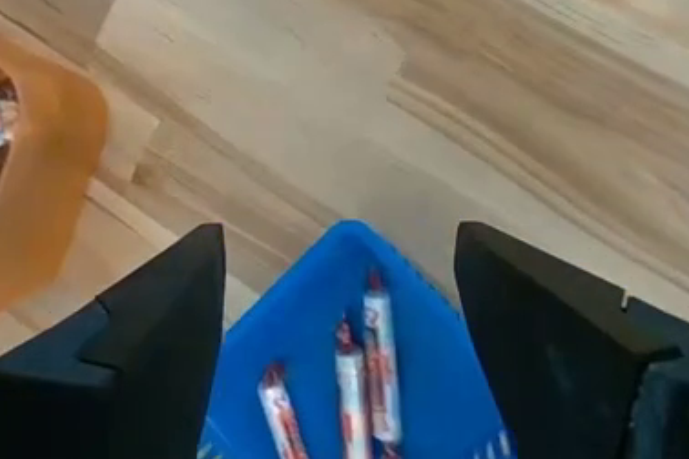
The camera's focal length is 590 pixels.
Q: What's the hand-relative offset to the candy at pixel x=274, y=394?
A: 0.8 inches to the left, 5.4 inches down, 4.3 inches forward
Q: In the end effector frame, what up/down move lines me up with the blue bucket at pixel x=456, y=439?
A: 5.6 inches down
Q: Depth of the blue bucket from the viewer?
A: ~9.5 inches
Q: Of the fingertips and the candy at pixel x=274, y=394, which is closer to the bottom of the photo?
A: the candy at pixel x=274, y=394
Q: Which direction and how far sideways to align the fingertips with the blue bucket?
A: 2.2 inches to the right
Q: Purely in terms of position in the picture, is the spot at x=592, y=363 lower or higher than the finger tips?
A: lower
